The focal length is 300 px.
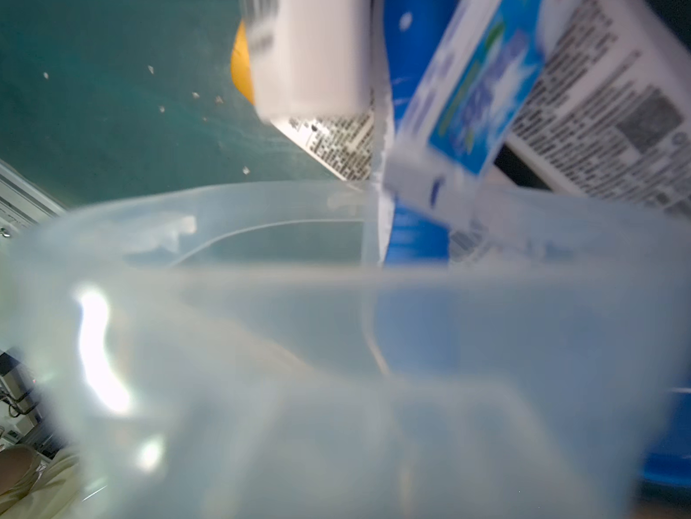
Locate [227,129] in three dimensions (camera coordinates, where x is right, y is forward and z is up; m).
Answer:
(-0.055, 0.136, 0.057)

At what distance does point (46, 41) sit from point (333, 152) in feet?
0.51

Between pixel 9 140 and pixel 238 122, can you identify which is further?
pixel 9 140

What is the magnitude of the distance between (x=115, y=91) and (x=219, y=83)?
6.4 centimetres

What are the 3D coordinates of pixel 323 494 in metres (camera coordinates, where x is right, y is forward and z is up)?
(-0.010, 0.137, -0.096)

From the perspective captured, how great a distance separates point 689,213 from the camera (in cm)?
8.3

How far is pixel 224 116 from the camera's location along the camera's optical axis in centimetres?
13.3

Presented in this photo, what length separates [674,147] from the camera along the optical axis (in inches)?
2.90

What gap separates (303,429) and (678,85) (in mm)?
177

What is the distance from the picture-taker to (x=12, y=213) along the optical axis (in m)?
0.25

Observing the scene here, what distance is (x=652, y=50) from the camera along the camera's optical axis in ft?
0.21

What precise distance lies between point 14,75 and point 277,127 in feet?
0.54

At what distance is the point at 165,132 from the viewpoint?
14.8 cm

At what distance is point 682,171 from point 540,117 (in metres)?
0.04

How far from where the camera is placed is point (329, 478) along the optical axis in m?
0.14

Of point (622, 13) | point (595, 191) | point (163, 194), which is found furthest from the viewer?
point (163, 194)

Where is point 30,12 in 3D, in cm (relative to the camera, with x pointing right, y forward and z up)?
(-14.8, 13.3, 10.8)

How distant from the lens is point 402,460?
0.228 ft

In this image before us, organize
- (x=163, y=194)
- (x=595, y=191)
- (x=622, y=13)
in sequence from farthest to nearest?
(x=163, y=194) → (x=595, y=191) → (x=622, y=13)

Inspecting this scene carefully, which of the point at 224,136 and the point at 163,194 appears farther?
the point at 163,194

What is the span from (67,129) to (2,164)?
9.3 cm

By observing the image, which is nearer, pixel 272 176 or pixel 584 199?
pixel 584 199

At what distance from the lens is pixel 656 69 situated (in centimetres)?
6.7
